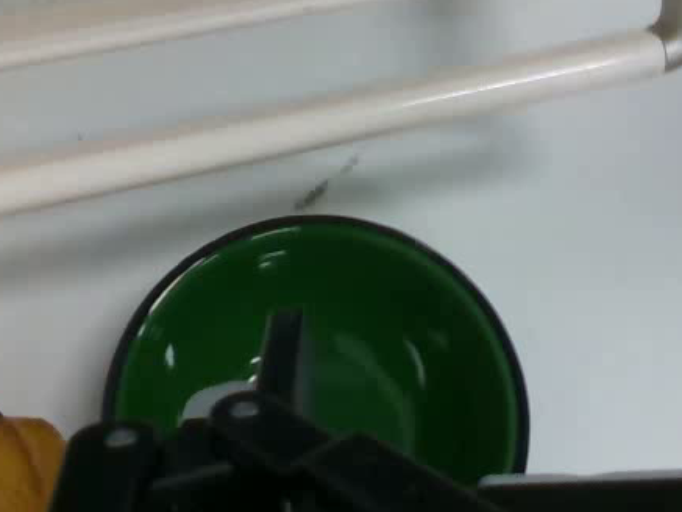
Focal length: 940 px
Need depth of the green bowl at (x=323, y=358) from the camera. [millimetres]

It's 393 mm away.

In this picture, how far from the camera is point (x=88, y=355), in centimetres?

Depth: 39.5 cm.

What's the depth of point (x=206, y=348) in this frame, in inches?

That's 14.7 in.

